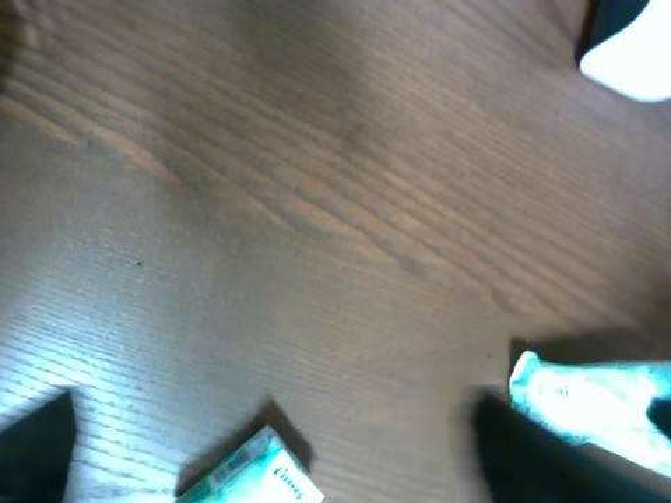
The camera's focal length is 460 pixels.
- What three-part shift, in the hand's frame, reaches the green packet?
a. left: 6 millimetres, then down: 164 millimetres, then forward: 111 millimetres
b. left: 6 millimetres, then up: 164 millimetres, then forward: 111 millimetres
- a. left: 6 millimetres, then down: 164 millimetres, then forward: 111 millimetres
